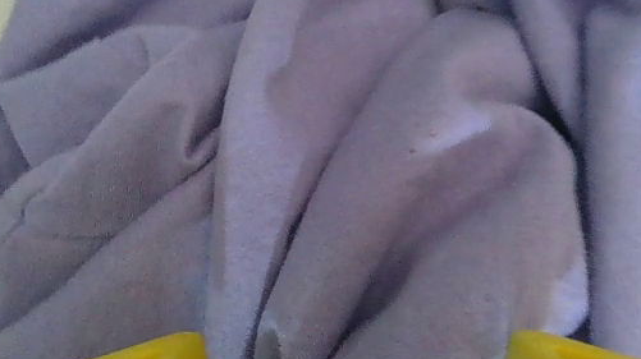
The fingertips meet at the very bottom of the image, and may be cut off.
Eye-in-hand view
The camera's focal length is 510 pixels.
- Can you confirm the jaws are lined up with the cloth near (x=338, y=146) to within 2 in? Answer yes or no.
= Yes.
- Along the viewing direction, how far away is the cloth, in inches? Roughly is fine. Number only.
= 5
